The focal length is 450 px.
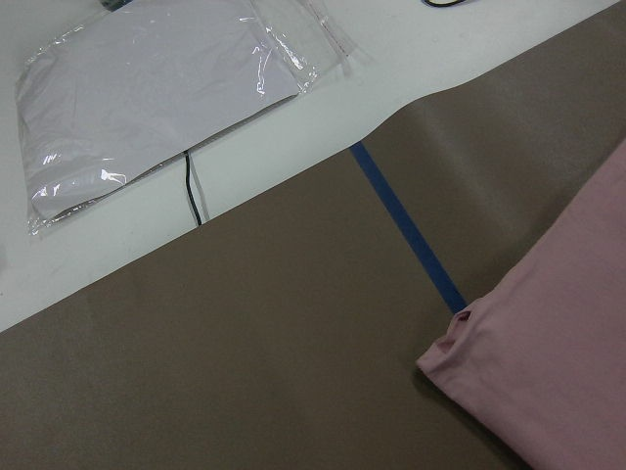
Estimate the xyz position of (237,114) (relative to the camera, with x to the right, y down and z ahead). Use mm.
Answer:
(-87, -141, 521)

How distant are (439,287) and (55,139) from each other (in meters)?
0.524

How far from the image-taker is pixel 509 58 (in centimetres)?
46.5

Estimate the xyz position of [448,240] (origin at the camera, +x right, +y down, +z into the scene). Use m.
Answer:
(0.087, 0.002, 0.294)

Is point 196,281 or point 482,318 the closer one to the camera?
point 482,318

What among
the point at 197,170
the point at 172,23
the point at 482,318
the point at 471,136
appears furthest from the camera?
the point at 172,23

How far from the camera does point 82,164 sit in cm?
54.6

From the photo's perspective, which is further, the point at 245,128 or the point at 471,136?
the point at 245,128

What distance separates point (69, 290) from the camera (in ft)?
1.581

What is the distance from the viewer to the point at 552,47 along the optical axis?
0.333 meters

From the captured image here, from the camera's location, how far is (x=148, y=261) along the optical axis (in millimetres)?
349

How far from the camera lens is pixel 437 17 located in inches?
20.09

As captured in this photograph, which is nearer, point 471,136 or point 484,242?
point 484,242

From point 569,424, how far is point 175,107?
500mm

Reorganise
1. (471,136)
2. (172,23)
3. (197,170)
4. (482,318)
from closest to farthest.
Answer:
(482,318) < (471,136) < (197,170) < (172,23)

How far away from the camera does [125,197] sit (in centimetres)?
51.5

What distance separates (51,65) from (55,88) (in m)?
0.049

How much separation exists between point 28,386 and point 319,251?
23.7 cm

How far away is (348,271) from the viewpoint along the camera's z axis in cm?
30.4

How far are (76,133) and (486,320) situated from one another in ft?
1.742

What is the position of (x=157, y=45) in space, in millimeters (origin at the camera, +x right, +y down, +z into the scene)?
(-204, -251, 595)

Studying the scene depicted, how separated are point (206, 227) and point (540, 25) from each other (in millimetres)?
403

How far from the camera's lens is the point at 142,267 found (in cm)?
34.8
